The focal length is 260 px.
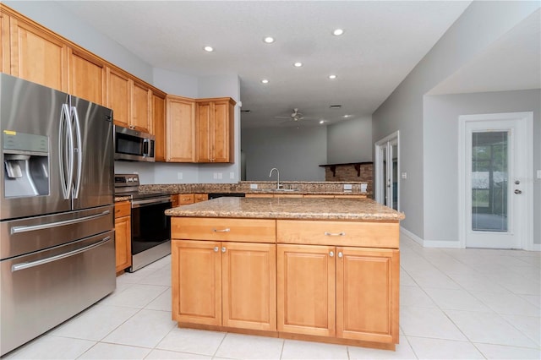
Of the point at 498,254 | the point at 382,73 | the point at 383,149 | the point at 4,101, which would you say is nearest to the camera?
the point at 4,101

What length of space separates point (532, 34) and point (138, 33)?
13.1ft

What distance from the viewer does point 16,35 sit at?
2.08 m

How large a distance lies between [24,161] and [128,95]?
6.27 ft

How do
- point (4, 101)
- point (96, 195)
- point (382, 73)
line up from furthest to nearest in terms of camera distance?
point (382, 73) → point (96, 195) → point (4, 101)

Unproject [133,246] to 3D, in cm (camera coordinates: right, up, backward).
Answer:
(-155, -75, -294)

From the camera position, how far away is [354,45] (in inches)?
135

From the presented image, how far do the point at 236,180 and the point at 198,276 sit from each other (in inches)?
114

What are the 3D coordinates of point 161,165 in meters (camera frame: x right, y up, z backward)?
(-1.79, 0.24, -4.25)

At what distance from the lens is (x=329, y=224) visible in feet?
5.13

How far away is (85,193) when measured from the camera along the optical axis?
205 cm

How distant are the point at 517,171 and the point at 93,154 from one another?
17.4ft

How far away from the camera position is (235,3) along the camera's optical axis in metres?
2.60

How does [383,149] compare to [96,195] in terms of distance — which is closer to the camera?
[96,195]

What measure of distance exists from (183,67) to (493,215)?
525 cm

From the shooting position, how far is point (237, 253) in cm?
167

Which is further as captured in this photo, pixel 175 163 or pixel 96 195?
pixel 175 163

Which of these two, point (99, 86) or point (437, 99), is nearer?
point (99, 86)

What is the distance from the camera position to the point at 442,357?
1536 millimetres

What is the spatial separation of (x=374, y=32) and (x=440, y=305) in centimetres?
298

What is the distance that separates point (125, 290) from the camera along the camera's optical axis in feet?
8.14

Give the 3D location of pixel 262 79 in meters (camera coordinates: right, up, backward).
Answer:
(-0.14, 1.79, -4.65)

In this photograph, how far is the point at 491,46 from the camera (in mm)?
2426
